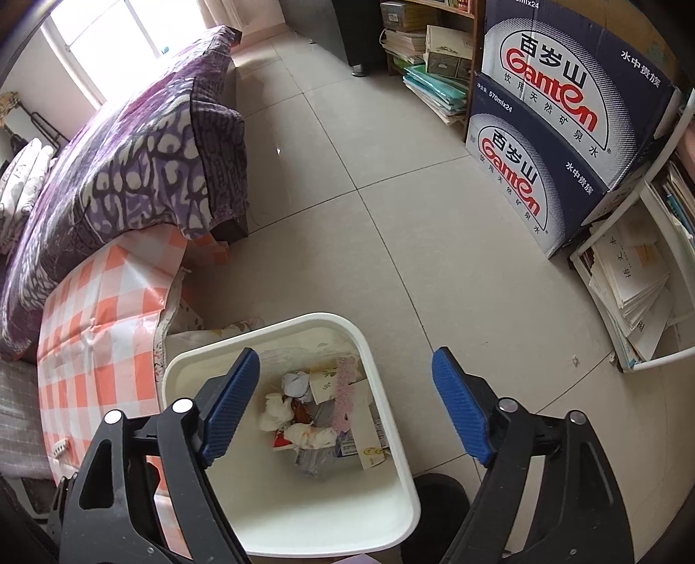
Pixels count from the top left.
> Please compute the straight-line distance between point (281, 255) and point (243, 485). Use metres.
0.454
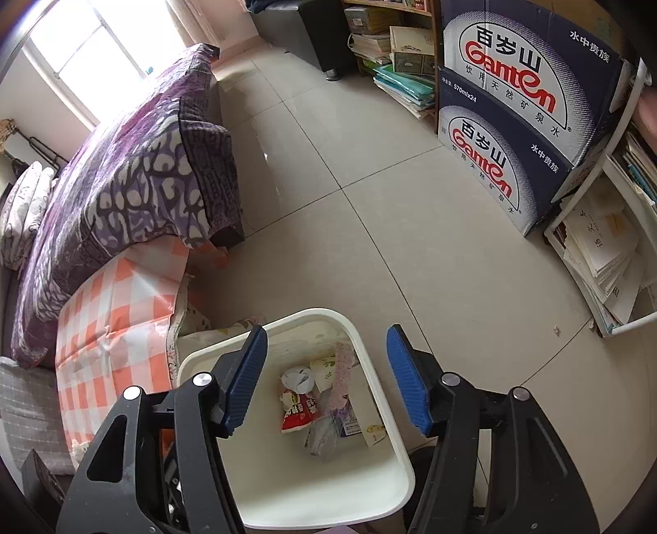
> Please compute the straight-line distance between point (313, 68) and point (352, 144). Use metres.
0.698
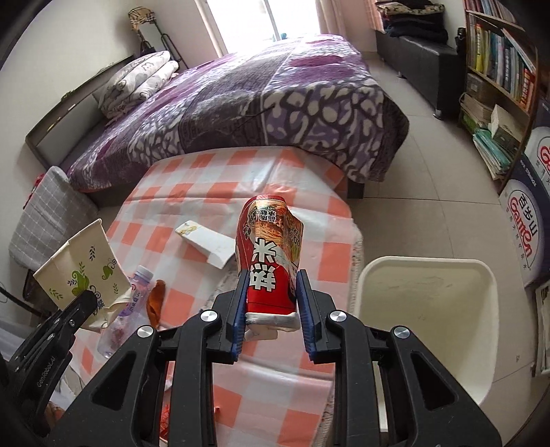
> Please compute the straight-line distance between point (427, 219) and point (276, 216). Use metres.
0.610
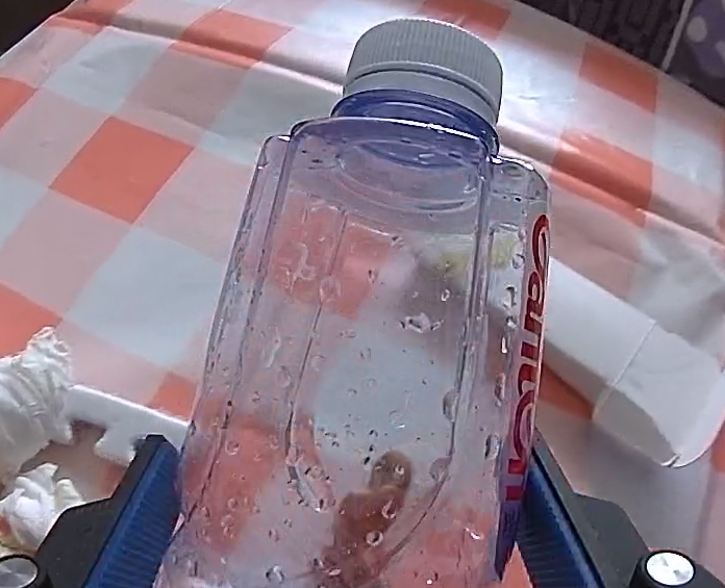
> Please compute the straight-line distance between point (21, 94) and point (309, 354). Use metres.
0.327
